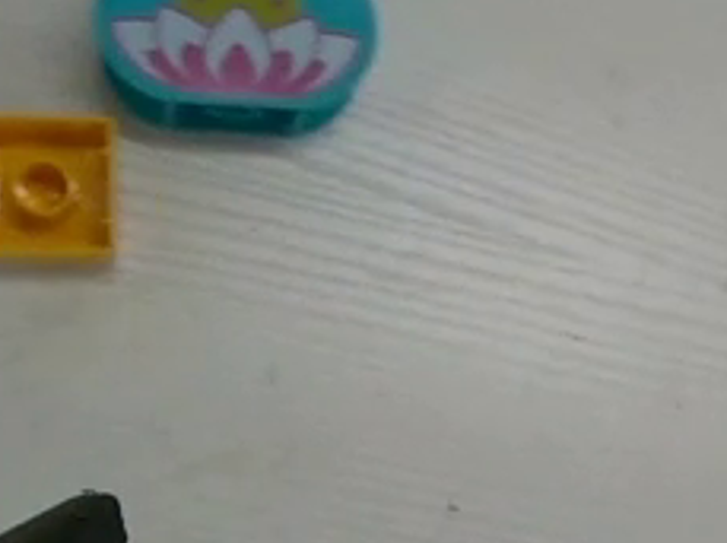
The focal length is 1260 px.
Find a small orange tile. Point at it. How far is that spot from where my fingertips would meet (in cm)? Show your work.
Where the fingertips would meet: at (473, 517), depth ≈ 14.9 cm
Small orange tile: at (42, 169), depth ≈ 28.4 cm
Forward = object depth - fingertip depth = 28.4 - 14.9 = 13.5 cm
Right of the fingertips ≈ -10.3 cm
Down from the fingertips ≈ -6.1 cm
Distance = √(forward² + right² + down²) = √(13.5² + (-10.3)² + (-6.1)²) = 18.0 cm
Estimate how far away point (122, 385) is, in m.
0.30
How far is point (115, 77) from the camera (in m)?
0.29
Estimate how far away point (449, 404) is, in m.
0.33
